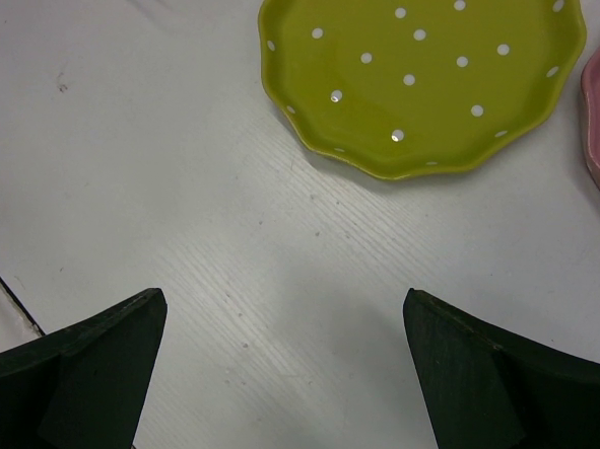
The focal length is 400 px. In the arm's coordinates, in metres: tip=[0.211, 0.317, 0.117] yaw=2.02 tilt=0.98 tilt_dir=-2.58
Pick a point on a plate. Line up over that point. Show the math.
Plate: pixel (399, 88)
Spot straight below the gripper: (313, 293)
Gap right in the picture: about 0.058 m
Gap up in the picture: about 0.131 m
Picture right, in the arm's axes = (cos(yaw), sin(yaw)) = (cos(2.02), sin(2.02)) = (-0.434, 0.901)
Picture up, in the arm's axes = (-sin(yaw), cos(yaw)) = (-0.901, -0.434)
Move = gap right * picture right + gap up * picture up = 0.058 * (-0.434, 0.901) + 0.131 * (-0.901, -0.434) = (-0.143, -0.005) m
Goal = tip + move = (0.211, 0.317) + (-0.143, -0.005) = (0.068, 0.312) m
Distance to move = sqrt((-0.143)^2 + (-0.005)^2) = 0.143 m
Already lined up (within 0.02 m)? 0.143 >= 0.02, so no
